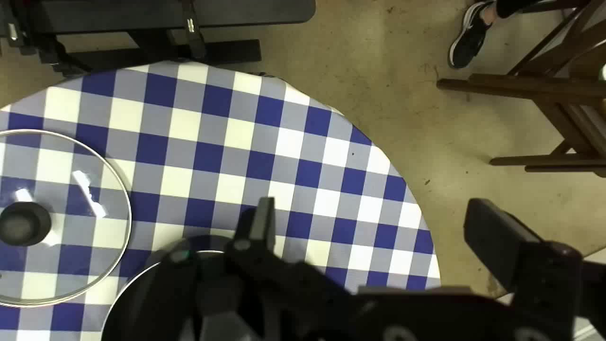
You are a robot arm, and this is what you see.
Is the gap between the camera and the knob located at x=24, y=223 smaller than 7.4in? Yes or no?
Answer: no
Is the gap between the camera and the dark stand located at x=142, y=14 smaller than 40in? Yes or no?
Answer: yes
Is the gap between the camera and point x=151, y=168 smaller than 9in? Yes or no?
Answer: no
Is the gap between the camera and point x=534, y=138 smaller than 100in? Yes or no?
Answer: yes
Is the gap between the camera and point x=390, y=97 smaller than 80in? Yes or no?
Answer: yes
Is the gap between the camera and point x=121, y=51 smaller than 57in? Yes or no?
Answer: yes
